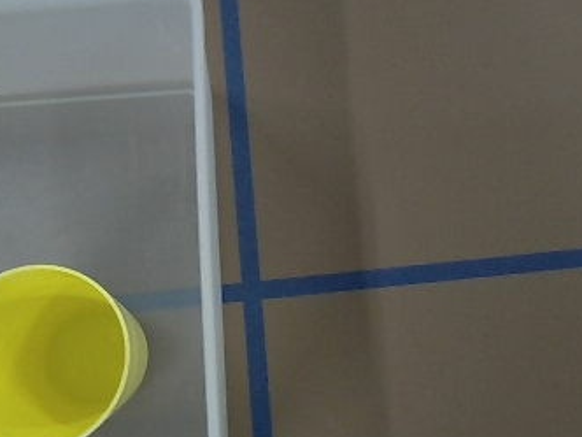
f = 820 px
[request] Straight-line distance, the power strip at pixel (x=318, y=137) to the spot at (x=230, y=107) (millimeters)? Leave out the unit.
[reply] not in frame
[request] What's the depth of the box at pixel (x=202, y=153) in this frame (millimeters)? Leave out the unit.
[reply] 329
[request] Report the depth value at the spot at (x=291, y=232). I need it in millimeters. Leave out the unit.
[reply] 421
[request] What's the distance between the spot at (x=446, y=83) and the cup at pixel (x=34, y=358) (millimeters)? Leave out the unit.
[reply] 251
[request] How distant is the spot at (x=6, y=130) from the spot at (x=109, y=276) (millimeters)? Leave out the unit.
[reply] 95
